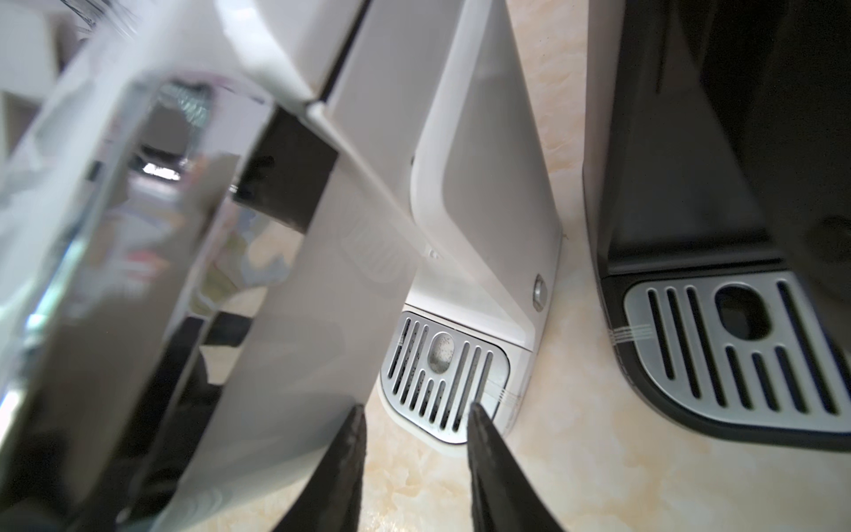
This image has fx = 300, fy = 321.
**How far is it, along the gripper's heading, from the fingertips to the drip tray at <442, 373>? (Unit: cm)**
10

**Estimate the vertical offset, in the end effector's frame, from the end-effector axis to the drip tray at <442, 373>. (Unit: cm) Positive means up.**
-8

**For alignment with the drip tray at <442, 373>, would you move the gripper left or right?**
right

